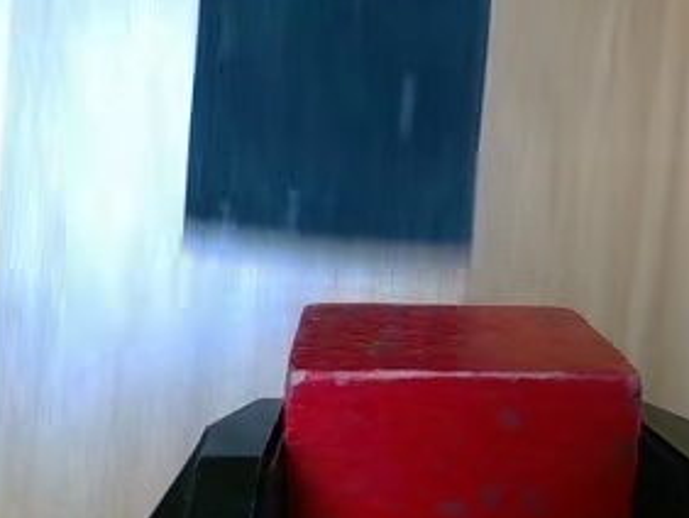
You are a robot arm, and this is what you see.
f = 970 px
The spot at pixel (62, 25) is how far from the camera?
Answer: The depth is 15.2 cm.
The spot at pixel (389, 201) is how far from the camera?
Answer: The depth is 14.9 cm.
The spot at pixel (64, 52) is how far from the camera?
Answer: The depth is 15.2 cm.
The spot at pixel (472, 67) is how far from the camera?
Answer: The depth is 15.0 cm.
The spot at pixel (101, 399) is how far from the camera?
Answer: The depth is 14.8 cm.
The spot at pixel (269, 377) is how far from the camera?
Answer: The depth is 14.8 cm.
